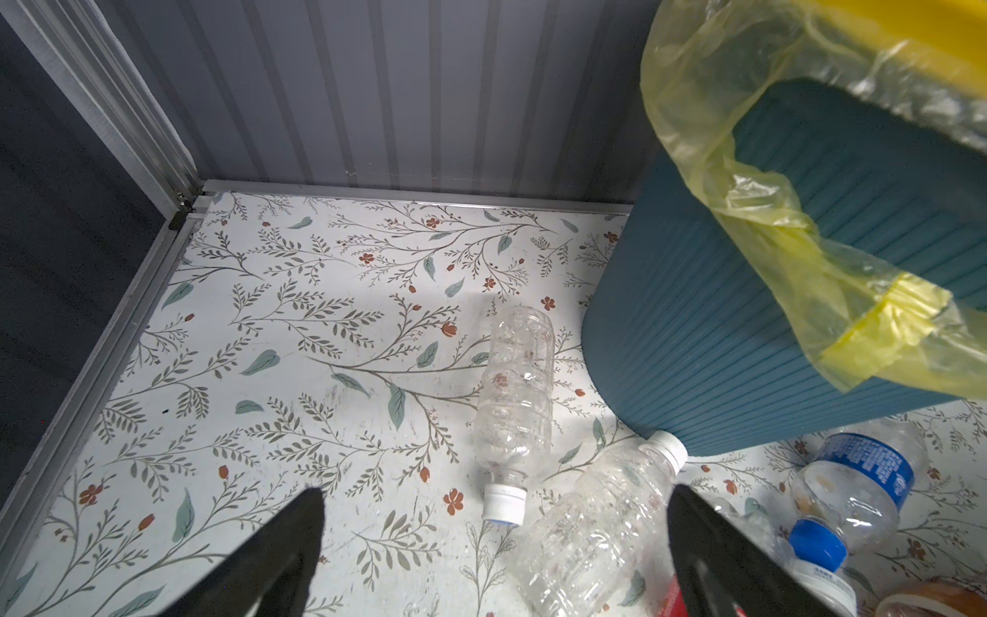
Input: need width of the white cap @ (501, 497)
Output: 29 millimeters
